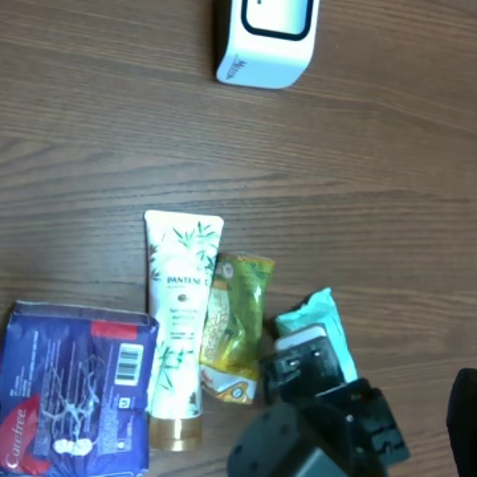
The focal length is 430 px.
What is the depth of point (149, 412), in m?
0.37
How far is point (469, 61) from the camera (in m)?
0.56
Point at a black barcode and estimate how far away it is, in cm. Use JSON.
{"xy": [130, 355], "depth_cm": 35.1}
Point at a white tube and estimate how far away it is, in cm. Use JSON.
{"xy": [183, 233], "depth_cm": 41.2}
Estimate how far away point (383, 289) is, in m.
0.50
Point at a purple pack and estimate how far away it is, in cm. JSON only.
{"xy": [74, 363], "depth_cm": 33.5}
